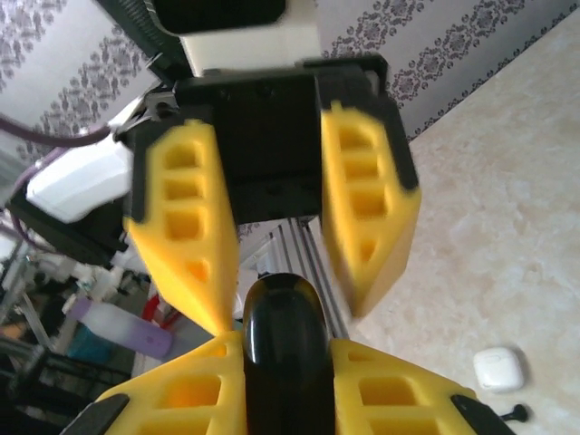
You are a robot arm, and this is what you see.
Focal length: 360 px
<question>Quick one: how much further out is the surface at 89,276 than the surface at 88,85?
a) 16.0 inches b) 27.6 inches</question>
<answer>b) 27.6 inches</answer>
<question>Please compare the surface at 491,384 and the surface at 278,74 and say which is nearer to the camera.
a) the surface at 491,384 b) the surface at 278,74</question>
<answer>b) the surface at 278,74</answer>
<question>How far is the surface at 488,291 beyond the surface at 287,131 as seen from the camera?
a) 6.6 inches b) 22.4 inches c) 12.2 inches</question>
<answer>c) 12.2 inches</answer>
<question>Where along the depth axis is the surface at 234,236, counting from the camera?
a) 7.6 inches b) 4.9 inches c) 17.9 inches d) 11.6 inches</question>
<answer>b) 4.9 inches</answer>
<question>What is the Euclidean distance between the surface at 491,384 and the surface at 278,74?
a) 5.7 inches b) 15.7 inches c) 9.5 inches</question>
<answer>b) 15.7 inches</answer>
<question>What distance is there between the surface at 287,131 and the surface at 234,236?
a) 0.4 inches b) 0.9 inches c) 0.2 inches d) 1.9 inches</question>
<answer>d) 1.9 inches</answer>
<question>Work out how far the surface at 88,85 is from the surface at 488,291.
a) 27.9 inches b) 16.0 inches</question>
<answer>a) 27.9 inches</answer>
